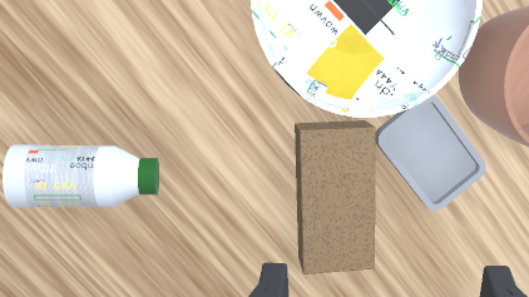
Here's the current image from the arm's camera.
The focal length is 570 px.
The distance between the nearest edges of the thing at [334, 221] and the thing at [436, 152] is 0.9 cm.
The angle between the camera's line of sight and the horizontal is 78 degrees.
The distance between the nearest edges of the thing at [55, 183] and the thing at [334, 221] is 11.5 cm.
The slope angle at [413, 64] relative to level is 38 degrees.
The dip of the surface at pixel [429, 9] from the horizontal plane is 33 degrees.
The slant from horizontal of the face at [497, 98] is 89 degrees.
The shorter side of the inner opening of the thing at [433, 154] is 5.4 cm.
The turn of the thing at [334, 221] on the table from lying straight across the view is 88 degrees.
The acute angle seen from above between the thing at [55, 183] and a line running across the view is 1 degree.
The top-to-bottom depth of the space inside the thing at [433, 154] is 0.8 cm.
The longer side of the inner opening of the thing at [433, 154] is 8.1 cm.
